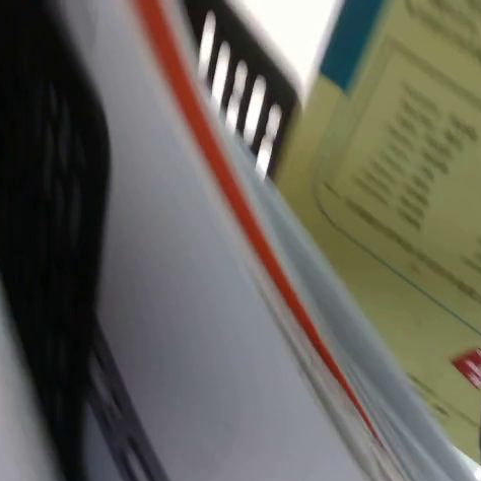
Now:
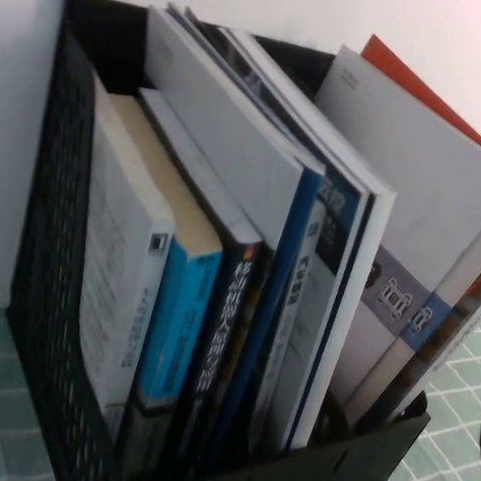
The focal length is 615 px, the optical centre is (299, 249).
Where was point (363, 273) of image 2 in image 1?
out of view
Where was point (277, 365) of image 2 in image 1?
out of view
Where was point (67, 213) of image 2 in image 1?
out of view
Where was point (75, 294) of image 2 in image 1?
out of view
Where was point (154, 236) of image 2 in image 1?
out of view
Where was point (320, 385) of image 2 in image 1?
out of view
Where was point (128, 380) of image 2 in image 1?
out of view
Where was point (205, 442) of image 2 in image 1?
out of view
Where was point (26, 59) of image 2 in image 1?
out of view
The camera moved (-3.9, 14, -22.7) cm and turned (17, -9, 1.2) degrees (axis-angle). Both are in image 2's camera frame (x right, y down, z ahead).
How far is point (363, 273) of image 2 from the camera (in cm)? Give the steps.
In image 1: out of view, so can't triangulate
Estimated depth ≈ 31.6 cm
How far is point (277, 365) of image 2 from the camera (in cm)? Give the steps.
In image 1: out of view, so can't triangulate
Estimated depth ≈ 37.3 cm
